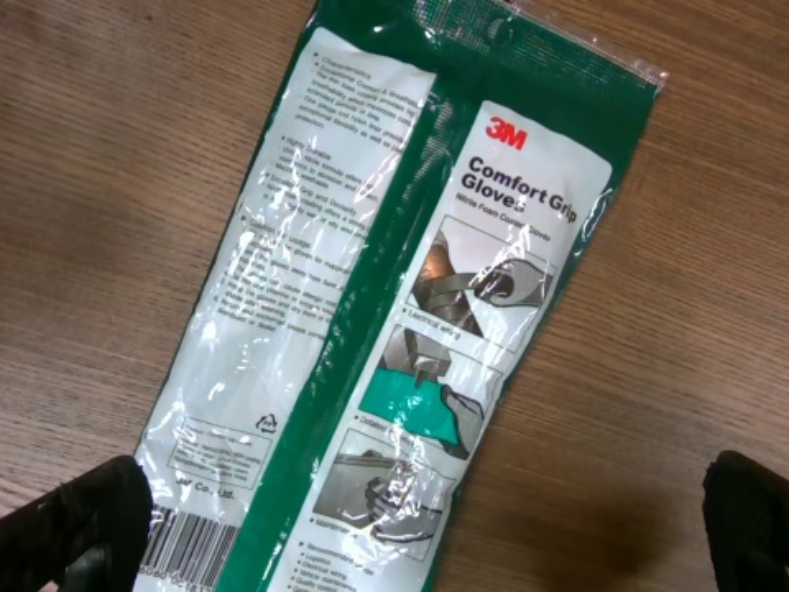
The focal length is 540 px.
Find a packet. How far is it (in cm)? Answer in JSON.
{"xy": [457, 120], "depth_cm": 20.6}
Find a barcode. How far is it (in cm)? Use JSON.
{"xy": [191, 541], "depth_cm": 21.4}
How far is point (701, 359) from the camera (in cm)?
24.0
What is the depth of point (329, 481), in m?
0.216
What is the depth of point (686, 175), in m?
0.231
